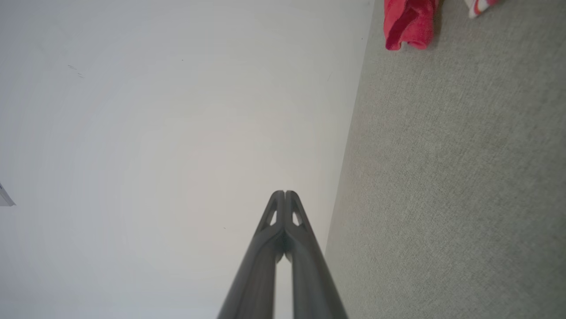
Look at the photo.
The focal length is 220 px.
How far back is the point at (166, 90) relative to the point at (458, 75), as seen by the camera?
35.8 cm
